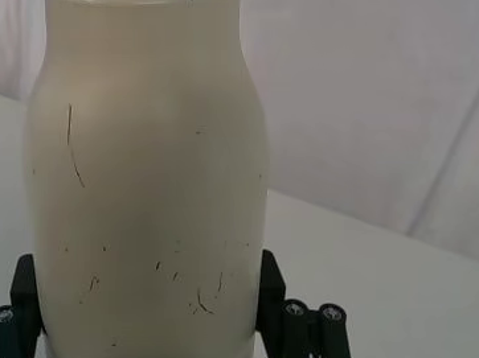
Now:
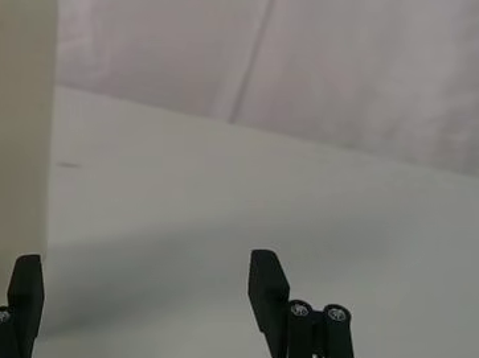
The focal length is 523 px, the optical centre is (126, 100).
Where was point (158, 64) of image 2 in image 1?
[324, 152]
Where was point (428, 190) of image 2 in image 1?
out of view
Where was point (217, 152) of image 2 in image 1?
[403, 289]
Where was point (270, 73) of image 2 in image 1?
[474, 180]
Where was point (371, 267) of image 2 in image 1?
out of view
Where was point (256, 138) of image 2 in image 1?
[453, 267]
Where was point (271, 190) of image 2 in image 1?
out of view
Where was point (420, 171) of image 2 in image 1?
out of view
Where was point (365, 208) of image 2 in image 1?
out of view
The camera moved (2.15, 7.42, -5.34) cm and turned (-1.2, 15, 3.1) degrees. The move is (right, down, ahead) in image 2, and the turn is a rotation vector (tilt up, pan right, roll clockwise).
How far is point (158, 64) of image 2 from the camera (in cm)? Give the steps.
Same point in image 1: (324, 152)
Lens distortion: small
Without the rotation = (324, 152) rotated by (1.2, -15, -3.1) degrees = (180, 132)
Shift in y = 132 − 64 = 68 px
Pixels from centre = 132 − 100 = 32 px
Depth = (focal length × move down − pixels from centre × move ahead) ÷ shift = (523 × 7.42 − 32 × (-5.34)) ÷ 68 = (3880.66 − (-170.88)) ÷ 68 = 4051.54 ÷ 68 = 59.6 cm
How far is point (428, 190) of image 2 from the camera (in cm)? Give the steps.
Same point in image 1: out of view, so can't triangulate
Estimated depth ≈ 44.4 cm
